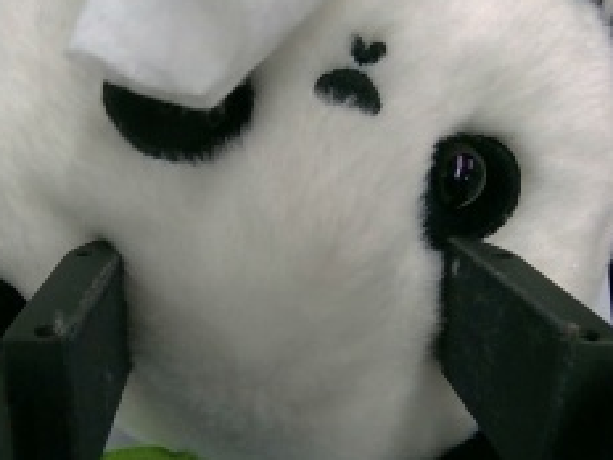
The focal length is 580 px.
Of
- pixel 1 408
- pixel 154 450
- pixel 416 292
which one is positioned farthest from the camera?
pixel 154 450

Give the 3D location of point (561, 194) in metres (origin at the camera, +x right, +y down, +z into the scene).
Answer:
(0.042, -0.006, 0.102)

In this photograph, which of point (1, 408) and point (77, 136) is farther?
point (77, 136)

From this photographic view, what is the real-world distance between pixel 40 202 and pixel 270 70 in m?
0.045

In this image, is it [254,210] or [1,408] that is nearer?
[1,408]

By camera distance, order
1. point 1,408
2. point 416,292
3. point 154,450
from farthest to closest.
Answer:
point 154,450, point 416,292, point 1,408

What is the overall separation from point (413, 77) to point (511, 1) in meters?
0.022

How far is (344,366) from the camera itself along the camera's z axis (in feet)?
0.369

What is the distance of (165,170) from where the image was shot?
10.1cm

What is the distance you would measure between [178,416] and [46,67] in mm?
72

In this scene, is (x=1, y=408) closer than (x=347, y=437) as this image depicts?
Yes

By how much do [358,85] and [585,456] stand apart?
6.4cm

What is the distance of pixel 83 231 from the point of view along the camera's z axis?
0.092m

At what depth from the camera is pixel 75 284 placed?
7.9cm

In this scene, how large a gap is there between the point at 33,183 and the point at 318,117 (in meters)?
0.050

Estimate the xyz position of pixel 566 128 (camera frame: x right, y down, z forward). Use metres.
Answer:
(0.046, -0.018, 0.110)

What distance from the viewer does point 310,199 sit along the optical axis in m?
0.101

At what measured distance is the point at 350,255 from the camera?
104mm

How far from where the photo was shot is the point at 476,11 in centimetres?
10.3

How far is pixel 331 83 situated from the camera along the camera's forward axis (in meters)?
0.100

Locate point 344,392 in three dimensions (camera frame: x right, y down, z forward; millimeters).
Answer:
(7, 32, 115)

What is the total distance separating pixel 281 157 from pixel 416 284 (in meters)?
0.031

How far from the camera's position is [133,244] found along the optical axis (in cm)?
9.2
